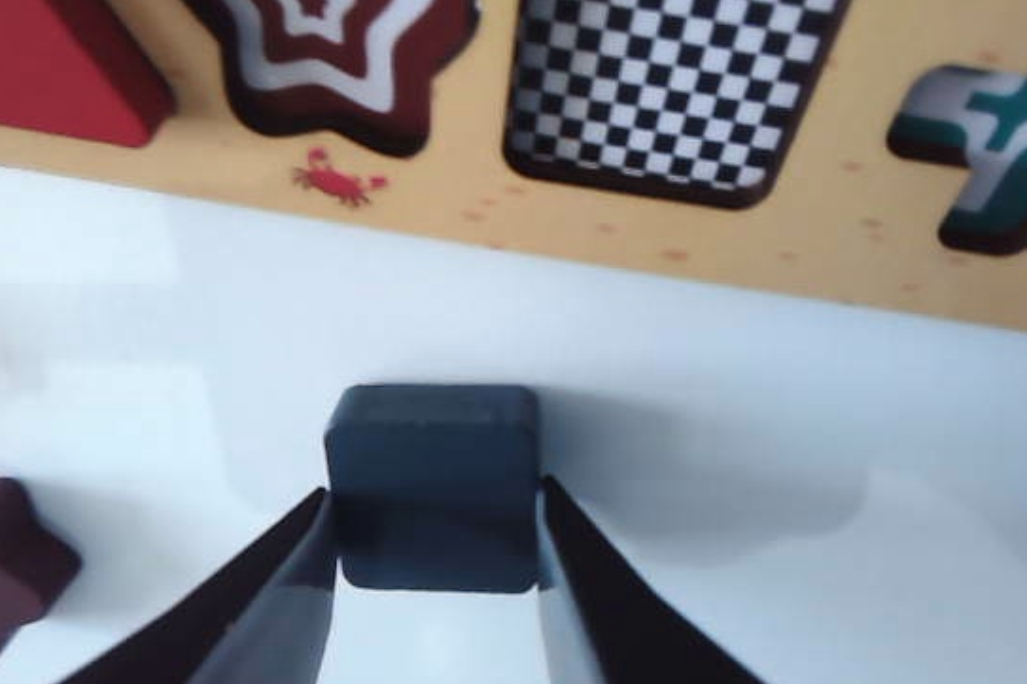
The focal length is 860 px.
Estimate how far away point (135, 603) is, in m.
0.167
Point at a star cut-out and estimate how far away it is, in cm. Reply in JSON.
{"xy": [322, 23], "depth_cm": 10.5}
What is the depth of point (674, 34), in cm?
10.0
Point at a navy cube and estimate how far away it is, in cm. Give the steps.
Location: (434, 484)
Endpoints: (330, 489), (539, 489)
Apparent span = 539 - 330 = 209 px
Physical span ≈ 3.0 cm
Distance from the camera = focal length · physical span / apparent span = 860 · 3.0 / 209 = 12.3 cm
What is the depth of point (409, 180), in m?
0.114
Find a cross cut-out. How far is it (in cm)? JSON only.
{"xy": [990, 127], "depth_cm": 10.4}
